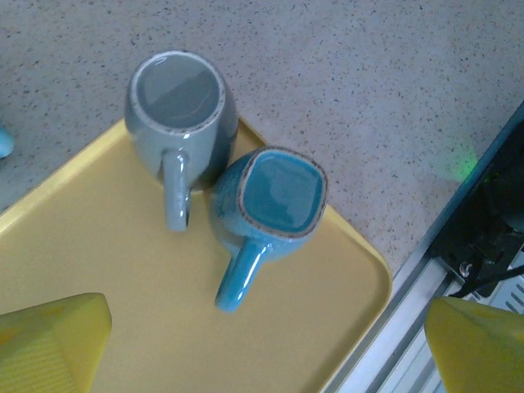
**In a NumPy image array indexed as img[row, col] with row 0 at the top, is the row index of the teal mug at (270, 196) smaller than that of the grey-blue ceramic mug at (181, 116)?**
no

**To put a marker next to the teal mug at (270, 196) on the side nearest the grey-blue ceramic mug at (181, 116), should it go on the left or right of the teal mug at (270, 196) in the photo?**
left

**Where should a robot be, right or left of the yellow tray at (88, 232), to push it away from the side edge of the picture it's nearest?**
left

